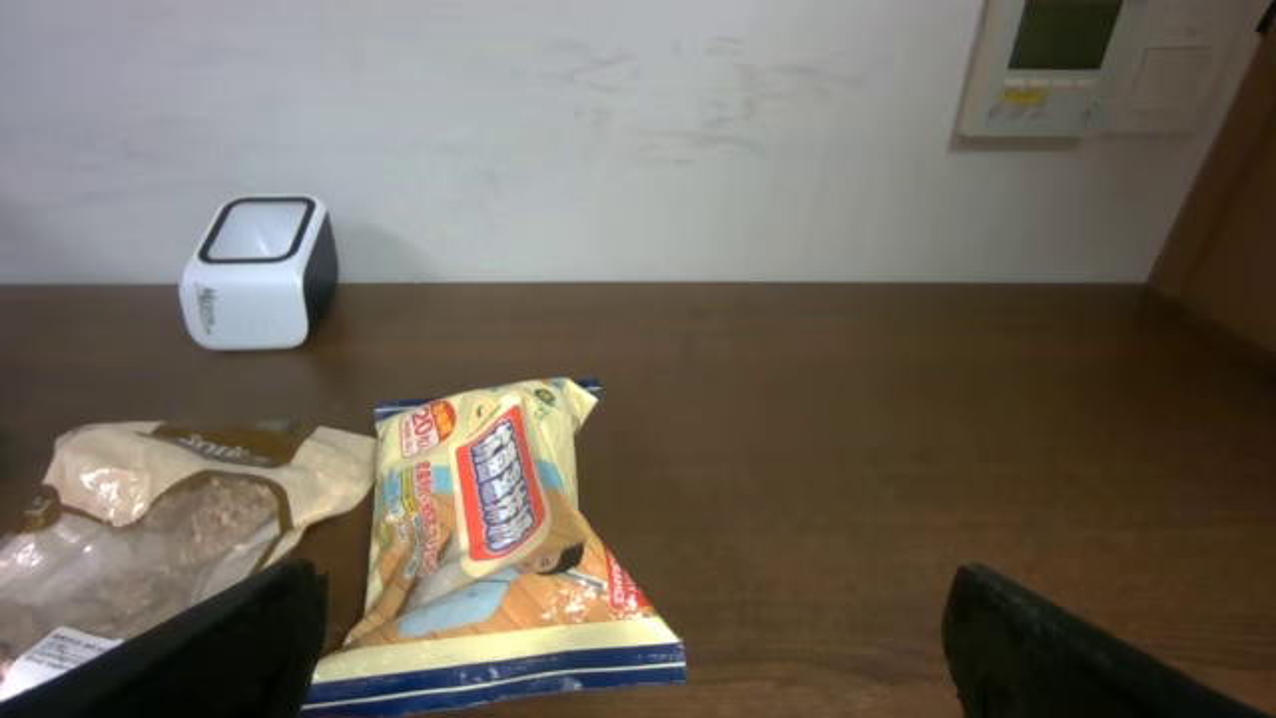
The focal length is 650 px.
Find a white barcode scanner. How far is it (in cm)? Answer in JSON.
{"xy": [260, 278], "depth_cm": 48.1}
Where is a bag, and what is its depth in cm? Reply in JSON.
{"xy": [511, 615], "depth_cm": 23.3}
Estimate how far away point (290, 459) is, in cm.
35.1
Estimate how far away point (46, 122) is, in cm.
54.8
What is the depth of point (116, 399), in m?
0.441
